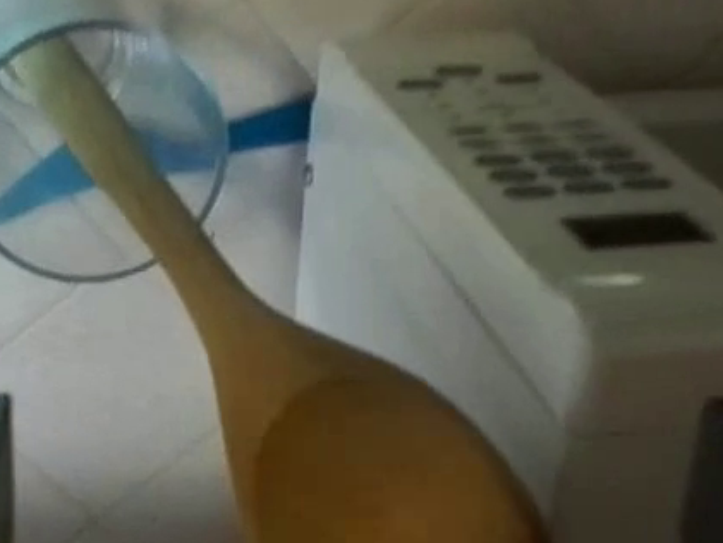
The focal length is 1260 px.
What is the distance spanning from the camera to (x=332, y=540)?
1.085 ft

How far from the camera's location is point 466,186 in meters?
0.40

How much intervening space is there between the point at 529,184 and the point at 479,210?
25 millimetres

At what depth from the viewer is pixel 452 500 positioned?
1.076ft

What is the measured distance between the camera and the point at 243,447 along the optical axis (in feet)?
1.15

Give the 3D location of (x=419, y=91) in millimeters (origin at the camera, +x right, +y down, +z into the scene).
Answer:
(19, -64, 470)

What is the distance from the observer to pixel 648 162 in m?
0.42

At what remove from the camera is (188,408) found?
0.61 metres

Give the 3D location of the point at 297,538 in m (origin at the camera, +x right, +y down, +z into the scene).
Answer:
(-0.017, 0.071, 0.336)

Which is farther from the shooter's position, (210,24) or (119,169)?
(210,24)

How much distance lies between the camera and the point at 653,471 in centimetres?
34.6

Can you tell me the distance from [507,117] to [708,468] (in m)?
0.29

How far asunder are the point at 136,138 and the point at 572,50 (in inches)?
9.33

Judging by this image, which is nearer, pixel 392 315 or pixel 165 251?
pixel 165 251

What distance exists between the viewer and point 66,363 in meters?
0.57

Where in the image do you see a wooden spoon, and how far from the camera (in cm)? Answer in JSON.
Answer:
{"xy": [375, 502], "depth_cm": 33.0}

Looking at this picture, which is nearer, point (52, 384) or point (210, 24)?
point (210, 24)

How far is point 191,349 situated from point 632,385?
11.82 inches
